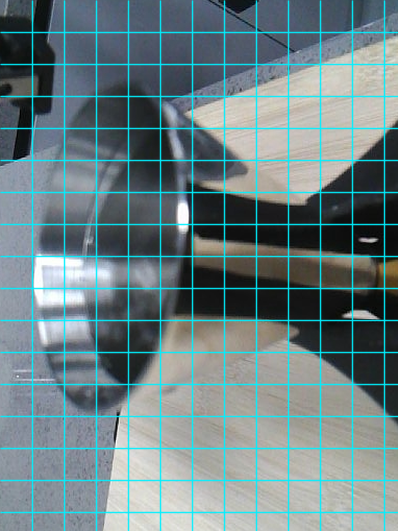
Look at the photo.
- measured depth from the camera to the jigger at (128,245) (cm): 11.4
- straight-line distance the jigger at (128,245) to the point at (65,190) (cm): 1.8
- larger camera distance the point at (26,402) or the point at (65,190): point at (26,402)
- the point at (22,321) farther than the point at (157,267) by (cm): 37.7
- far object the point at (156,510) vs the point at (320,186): point at (156,510)
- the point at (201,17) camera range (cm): 90.1
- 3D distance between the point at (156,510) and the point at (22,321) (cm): 28.3
